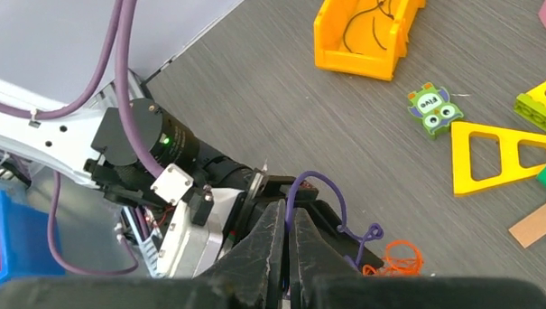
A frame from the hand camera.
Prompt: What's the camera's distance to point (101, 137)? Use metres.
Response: 0.314 m

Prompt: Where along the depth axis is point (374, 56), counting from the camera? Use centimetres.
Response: 58.5 cm

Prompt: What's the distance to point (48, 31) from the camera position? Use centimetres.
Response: 68.9 cm

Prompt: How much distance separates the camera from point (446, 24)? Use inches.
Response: 22.0 in

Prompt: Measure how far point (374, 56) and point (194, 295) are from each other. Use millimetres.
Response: 596 mm

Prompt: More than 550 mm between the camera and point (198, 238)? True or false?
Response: false

